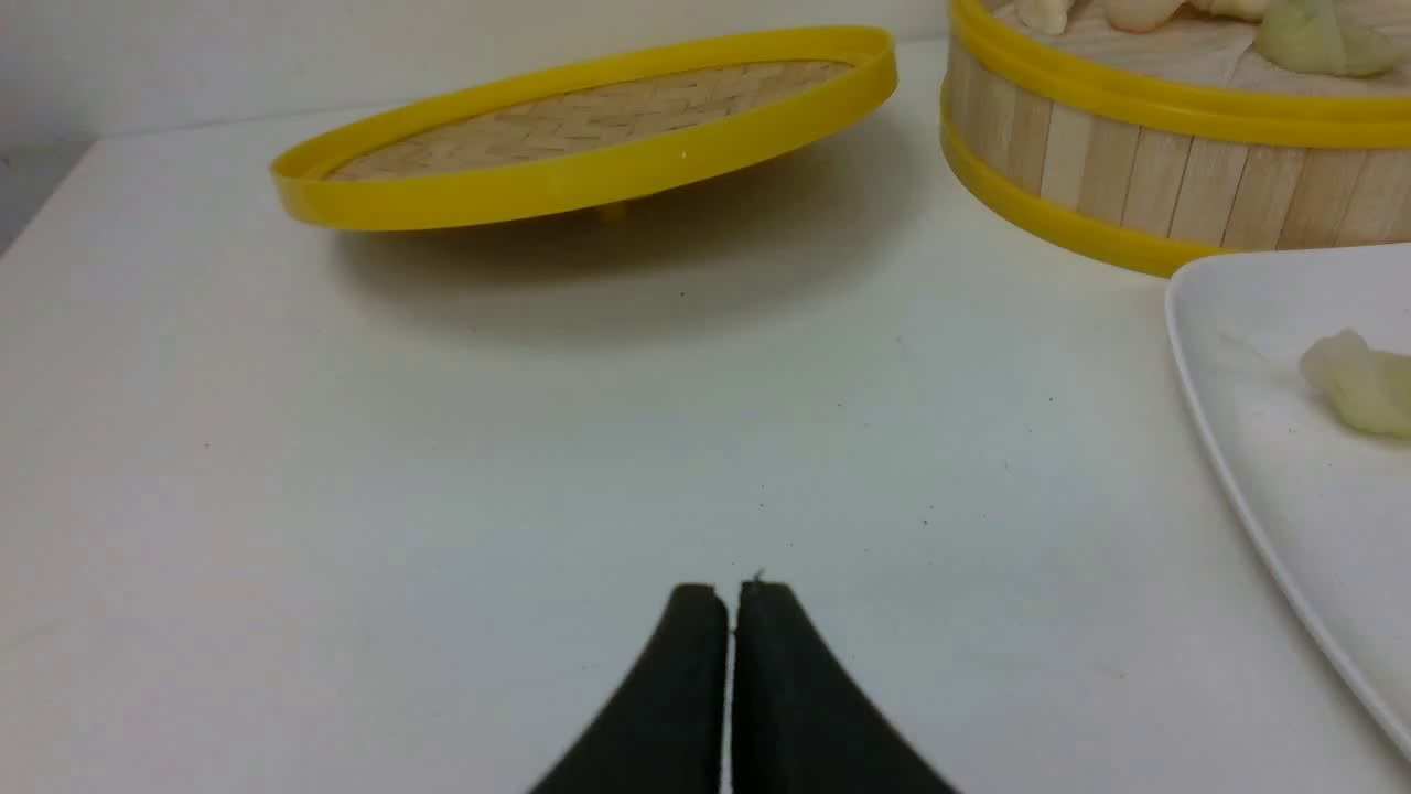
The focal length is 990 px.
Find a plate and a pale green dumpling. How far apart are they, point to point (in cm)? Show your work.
Plate: at (472, 136), depth ≈ 49.2 cm
Pale green dumpling: at (1359, 376), depth ≈ 29.9 cm
Gap in the image plane ≈ 33.6 cm
Depth gap = 49.2 − 29.9 = 19.3 cm
Straight-line distance = √(gap in the image plane² + depth gap²) = √(33.6² + 19.3²) = 38.7 cm
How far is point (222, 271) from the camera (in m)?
0.43
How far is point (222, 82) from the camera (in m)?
0.55
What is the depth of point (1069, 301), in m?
0.38
